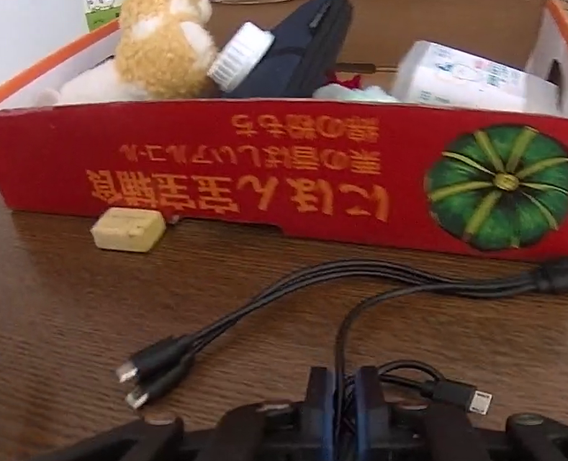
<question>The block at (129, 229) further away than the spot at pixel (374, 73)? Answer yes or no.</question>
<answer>no</answer>
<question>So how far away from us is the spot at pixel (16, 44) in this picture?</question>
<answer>81.7 centimetres</answer>
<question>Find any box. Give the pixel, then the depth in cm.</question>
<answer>(298, 181), 22.4 centimetres</answer>
